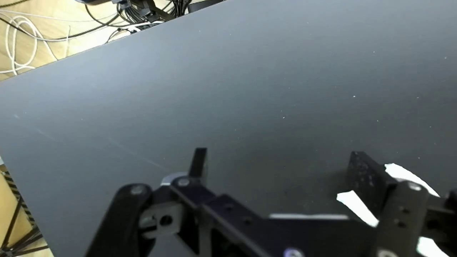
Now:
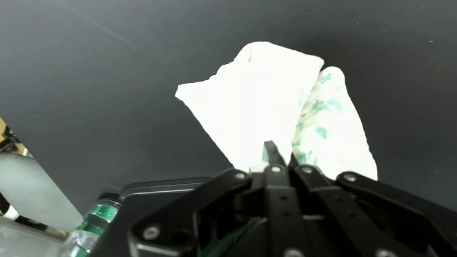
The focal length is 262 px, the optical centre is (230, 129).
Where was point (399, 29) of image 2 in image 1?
[344, 152]
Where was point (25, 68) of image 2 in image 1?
[81, 191]
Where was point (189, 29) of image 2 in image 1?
[211, 158]
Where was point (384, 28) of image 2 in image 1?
[335, 151]
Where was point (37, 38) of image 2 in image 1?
[98, 169]
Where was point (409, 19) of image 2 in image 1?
[348, 146]
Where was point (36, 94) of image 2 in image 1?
[84, 211]
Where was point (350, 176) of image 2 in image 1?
on the gripper
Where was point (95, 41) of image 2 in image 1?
[142, 169]
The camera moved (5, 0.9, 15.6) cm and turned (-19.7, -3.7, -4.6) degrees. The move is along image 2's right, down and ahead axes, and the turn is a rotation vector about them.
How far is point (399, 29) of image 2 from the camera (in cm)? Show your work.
Match in image 1: (344, 152)
Lens distortion: small
Corrected for the turn = (344, 152) rotated by (19.7, 3.7, 4.6) degrees = (369, 70)
Disparity in y = 70 - 29 = 41 px
Pixels from centre = 70 - 129 = -59 px
Depth = (focal length · move down - pixels from centre · move ahead) / disparity = (262 · 0.9 - (-59) · 15.6) / 41 = (235.8 - (-920.4)) / 41 = 1156.2 / 41 = 28.2 cm
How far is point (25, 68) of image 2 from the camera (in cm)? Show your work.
Match in image 1: (81, 191)
Lens distortion: small
Corrected for the turn = (81, 191) rotated by (19.7, 3.7, 4.6) degrees = (104, 88)
Disparity in x = 104 - 25 = 79 px
Pixels from centre = 104 - 230 = -126 px
Depth = (focal length · move right - pixels from centre · move ahead) / disparity = (262 · 5 - (-126) · 15.6) / 79 = (1310 - (-1965.6)) / 79 = 3275.6 / 79 = 41.5 cm
